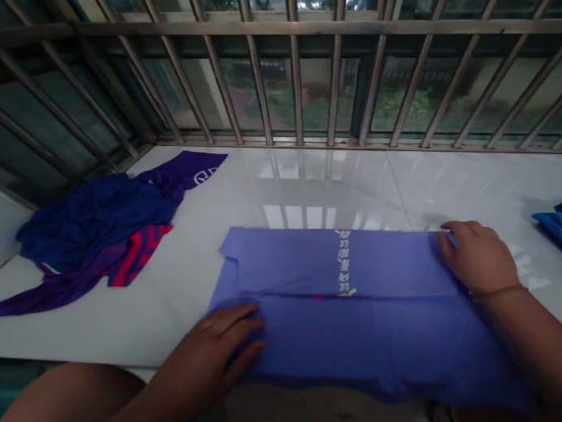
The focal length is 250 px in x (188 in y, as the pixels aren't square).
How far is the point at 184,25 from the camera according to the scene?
47.2 cm

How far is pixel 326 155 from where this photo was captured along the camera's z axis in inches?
33.81

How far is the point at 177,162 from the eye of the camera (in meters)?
0.789

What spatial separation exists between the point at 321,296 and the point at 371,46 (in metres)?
0.713

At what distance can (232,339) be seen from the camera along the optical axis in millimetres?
397

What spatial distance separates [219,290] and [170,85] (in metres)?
0.959

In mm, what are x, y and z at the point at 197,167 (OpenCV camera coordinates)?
(-245, -177, 769)

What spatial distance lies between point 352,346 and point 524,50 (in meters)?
0.903

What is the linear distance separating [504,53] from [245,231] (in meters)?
0.788

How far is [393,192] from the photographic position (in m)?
0.931

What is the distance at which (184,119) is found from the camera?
1.003 meters

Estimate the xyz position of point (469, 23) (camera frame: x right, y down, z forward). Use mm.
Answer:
(384, -502, 385)

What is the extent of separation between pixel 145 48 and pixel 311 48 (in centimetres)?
43.8

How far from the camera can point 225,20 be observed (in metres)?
0.470

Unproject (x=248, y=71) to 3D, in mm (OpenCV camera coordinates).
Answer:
(-385, -2109, 2599)

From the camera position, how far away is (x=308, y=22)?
1.425ft

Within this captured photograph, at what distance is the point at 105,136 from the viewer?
2.401ft
